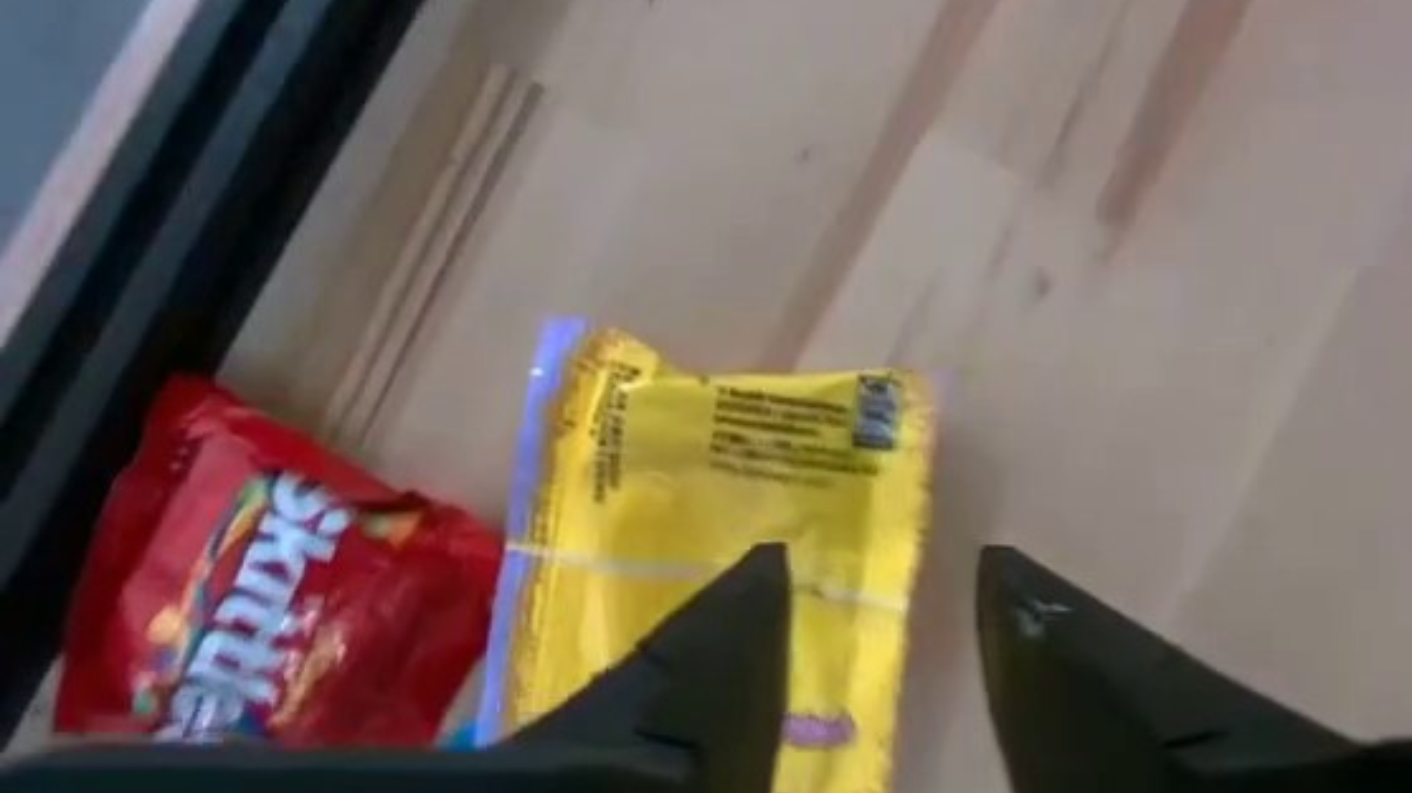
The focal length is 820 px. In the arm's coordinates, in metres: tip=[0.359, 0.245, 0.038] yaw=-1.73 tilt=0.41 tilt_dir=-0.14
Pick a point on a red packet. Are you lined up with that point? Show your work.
Red packet: at (257, 604)
Going straight down, the gripper lands at: (880, 572)
Gap right in the image ≈ -0.104 m
Gap up in the image ≈ -0.006 m
Image right, in the arm's axes = (cos(yaw), sin(yaw)) = (cos(-1.73), sin(-1.73)) = (-0.159, -0.987)
Image up, in the arm's axes = (-sin(yaw), cos(yaw)) = (0.987, -0.159)
Move = gap right × image right + gap up × image up = -0.104 × (-0.159, -0.987) + (-0.006) × (0.987, -0.159) = (0.011, 0.104) m
Goal = tip + move = (0.359, 0.245) + (0.011, 0.104) = (0.370, 0.349) m
Length of the move = √(0.011² + 0.104²) = 0.105 m
Lined up (within 0.02 m)? 0.105 ≥ 0.02, so no
